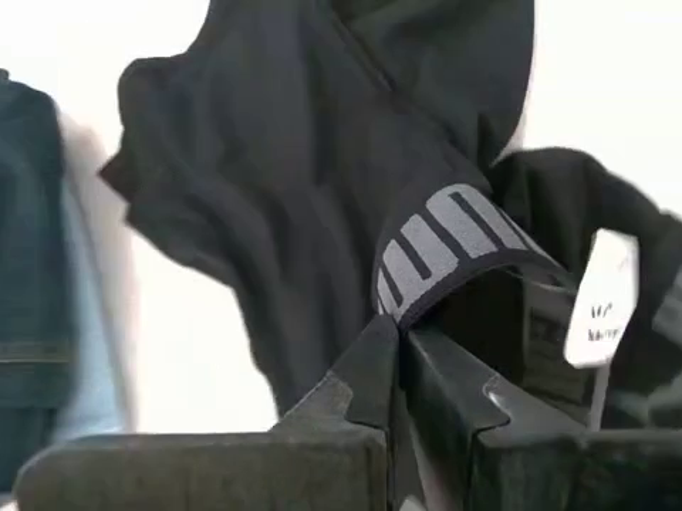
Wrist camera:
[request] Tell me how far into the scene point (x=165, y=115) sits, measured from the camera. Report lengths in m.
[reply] 0.277 metres
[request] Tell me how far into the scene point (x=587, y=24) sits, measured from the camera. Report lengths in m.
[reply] 0.183 metres
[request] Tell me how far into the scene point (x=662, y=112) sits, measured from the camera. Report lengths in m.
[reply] 0.172 metres
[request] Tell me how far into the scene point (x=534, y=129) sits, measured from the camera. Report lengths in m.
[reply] 0.195 metres
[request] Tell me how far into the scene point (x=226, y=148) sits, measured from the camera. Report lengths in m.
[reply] 0.259 metres
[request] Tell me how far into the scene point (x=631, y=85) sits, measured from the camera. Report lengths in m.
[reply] 0.176 metres
